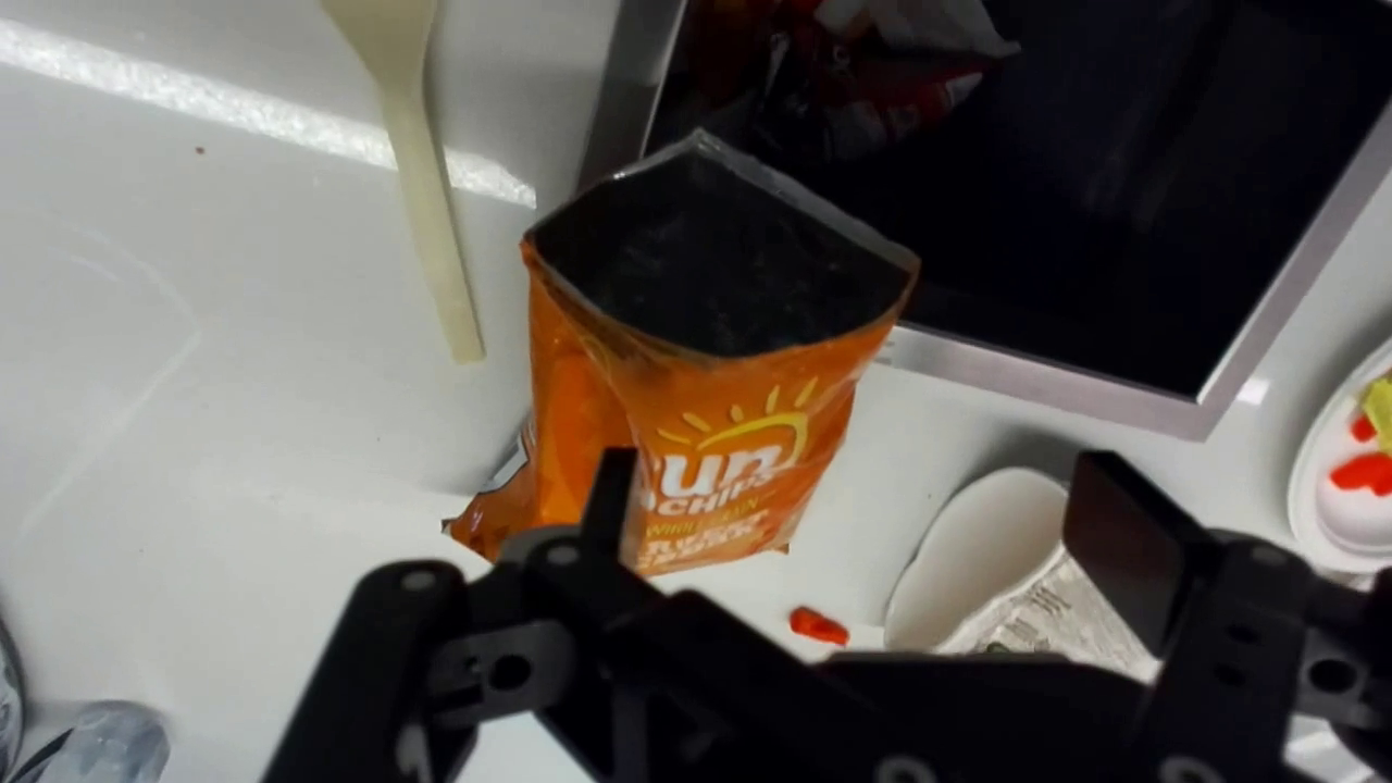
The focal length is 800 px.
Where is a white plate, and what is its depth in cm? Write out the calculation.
Location: (993, 536)
Endpoints: (938, 514), (994, 596)
Size in pixels = √((994 − 938)² + (596 − 514)²) = 99 px
Actual size ≈ 4.1 cm
Distance = focal length × actual size / size in pixels = 800 × 4.1 / 99 = 33.1 cm
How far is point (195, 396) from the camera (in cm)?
26.5
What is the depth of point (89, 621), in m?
0.301
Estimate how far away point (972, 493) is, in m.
0.330
